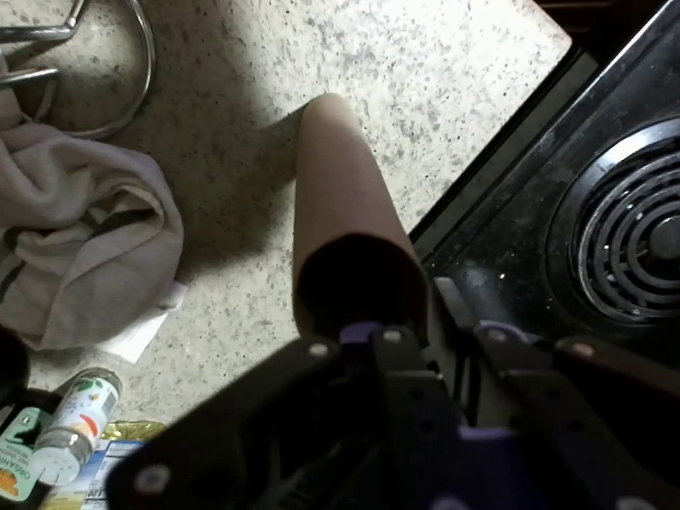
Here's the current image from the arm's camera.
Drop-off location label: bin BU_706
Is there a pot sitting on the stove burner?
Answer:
No, it's empty.
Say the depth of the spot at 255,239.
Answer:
17.6 inches
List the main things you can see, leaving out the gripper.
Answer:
Cardboard tube, cloth, spice jar, wire stand, stove burner, speckled countertop
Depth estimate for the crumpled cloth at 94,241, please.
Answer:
15.2 inches
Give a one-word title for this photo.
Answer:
Kitchen
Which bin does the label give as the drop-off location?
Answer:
The drop-off location is bin BU_706.
